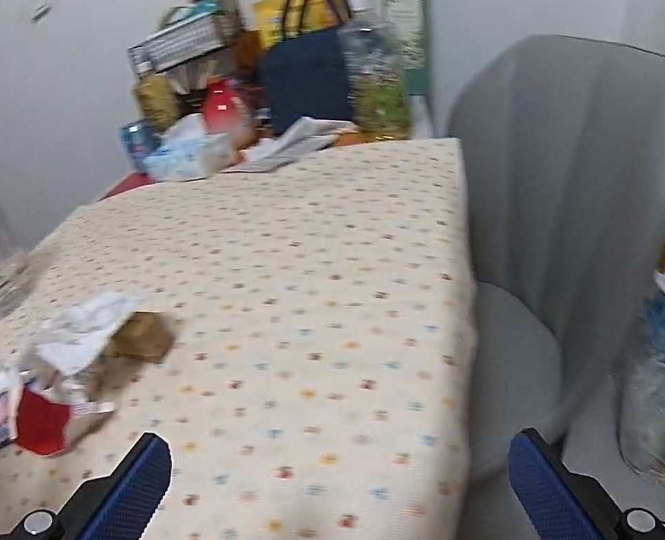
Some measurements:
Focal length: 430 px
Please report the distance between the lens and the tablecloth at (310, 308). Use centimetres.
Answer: 32.6 cm or so.
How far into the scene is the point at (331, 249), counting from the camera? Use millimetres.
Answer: I'd say 390 mm.
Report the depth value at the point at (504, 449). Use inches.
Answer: It's about 19.1 in away.
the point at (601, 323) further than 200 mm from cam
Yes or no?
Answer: Yes.
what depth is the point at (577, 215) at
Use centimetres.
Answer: The depth is 54.8 cm.
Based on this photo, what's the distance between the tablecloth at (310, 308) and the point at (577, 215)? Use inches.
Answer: Approximately 17.7 in.
